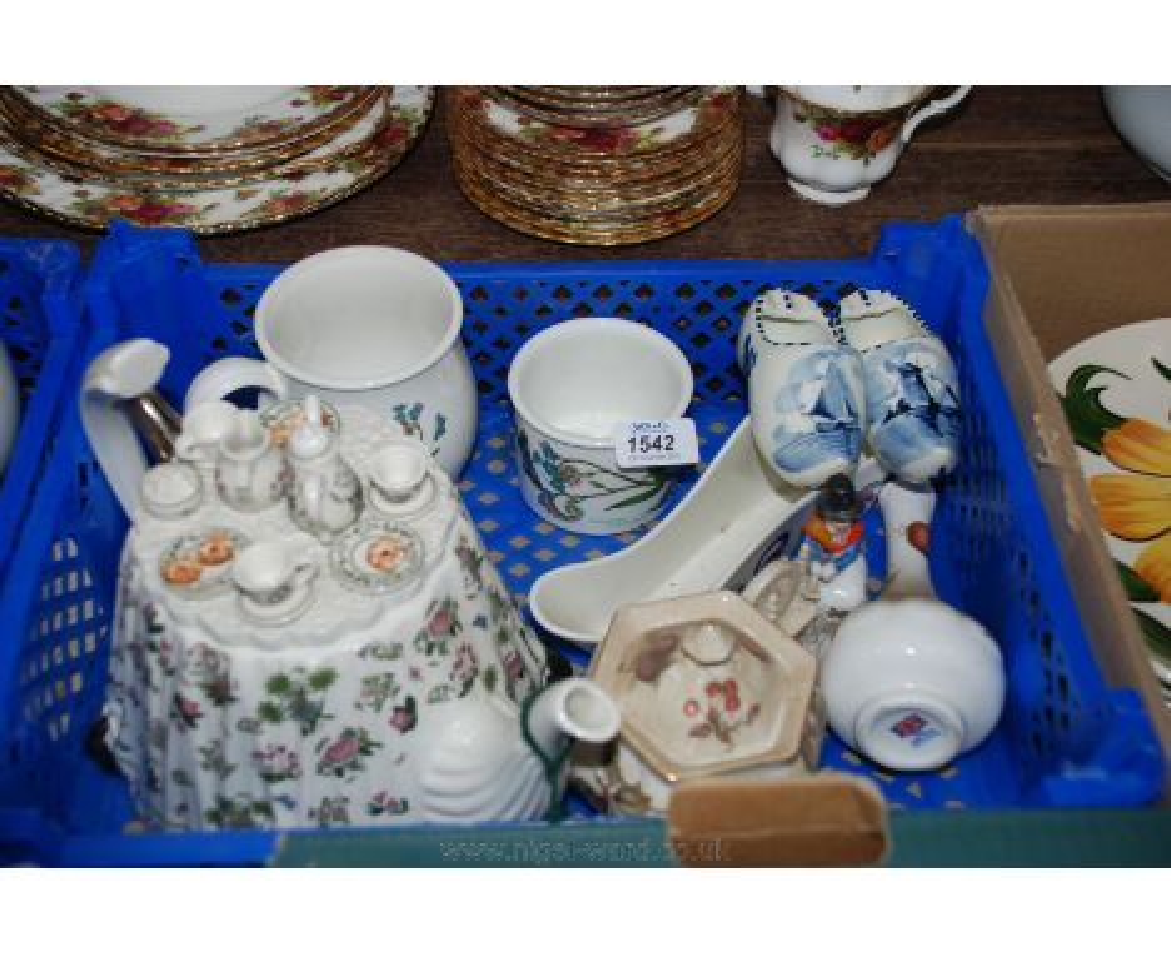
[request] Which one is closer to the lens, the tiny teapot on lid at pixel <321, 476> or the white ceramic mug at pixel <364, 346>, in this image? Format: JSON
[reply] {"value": "tiny teapot on lid"}
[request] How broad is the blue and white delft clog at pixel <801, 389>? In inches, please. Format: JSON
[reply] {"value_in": 2.0}
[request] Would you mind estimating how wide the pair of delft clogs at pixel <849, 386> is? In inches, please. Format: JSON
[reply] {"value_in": 3.6}
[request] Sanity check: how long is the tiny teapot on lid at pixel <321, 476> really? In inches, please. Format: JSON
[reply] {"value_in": 2.1}
